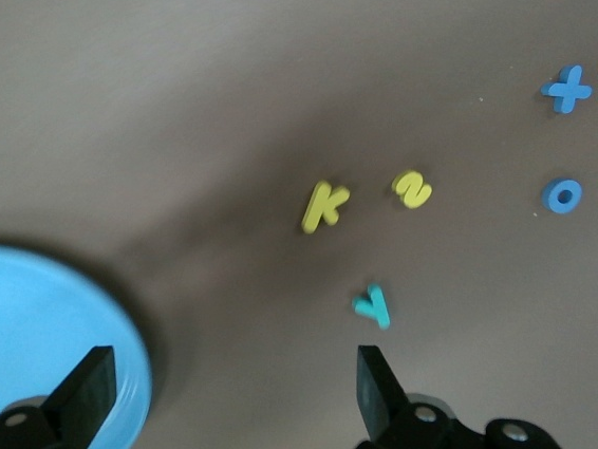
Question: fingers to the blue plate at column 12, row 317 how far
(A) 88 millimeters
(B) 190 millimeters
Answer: (B)

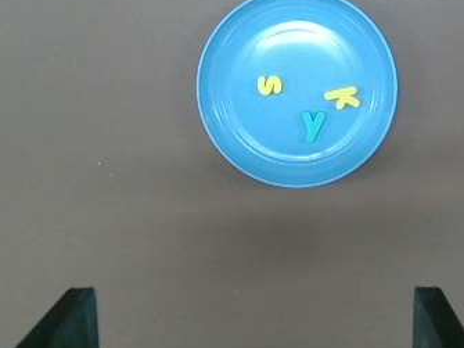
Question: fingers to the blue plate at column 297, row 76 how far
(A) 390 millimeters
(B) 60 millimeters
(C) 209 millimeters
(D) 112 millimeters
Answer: (A)

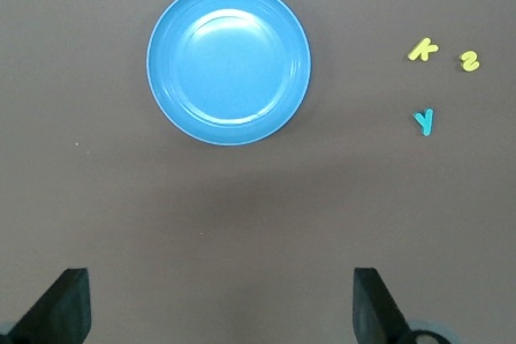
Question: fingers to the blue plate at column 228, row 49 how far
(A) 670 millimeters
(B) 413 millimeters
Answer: (B)

